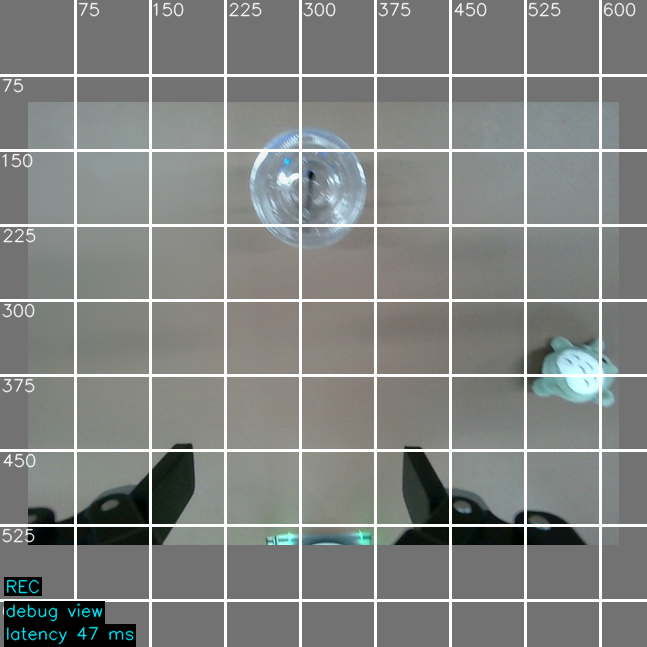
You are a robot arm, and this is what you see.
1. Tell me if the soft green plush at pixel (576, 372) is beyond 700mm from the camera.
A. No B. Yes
A
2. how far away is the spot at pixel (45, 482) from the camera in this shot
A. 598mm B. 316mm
A
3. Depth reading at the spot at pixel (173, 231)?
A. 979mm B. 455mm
B
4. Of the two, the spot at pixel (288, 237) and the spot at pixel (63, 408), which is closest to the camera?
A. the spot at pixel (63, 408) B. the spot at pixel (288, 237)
B
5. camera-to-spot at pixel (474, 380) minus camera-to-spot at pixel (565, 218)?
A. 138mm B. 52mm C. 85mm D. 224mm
C
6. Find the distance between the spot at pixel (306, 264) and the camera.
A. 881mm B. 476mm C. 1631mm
B
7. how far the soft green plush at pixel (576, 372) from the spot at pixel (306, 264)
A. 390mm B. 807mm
A
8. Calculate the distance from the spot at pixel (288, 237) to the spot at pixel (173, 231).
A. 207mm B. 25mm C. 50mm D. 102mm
A
